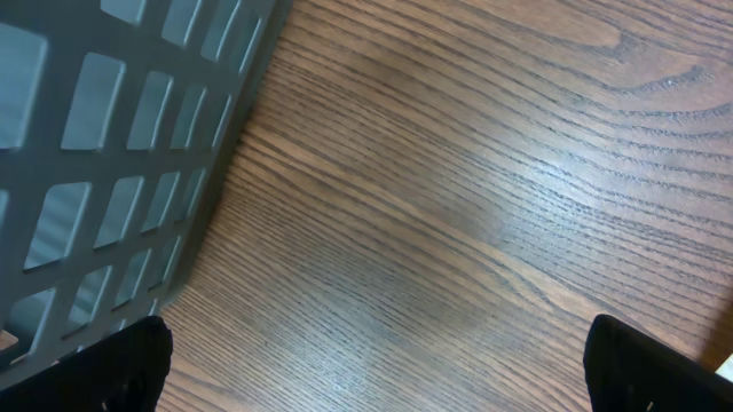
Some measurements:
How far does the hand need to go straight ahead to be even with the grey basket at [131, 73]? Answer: 0.059 m
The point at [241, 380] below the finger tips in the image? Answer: yes
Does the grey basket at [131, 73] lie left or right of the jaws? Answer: left
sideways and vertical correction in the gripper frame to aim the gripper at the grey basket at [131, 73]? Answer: left: 0.078 m / up: 0.058 m
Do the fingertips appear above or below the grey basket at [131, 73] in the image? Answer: below
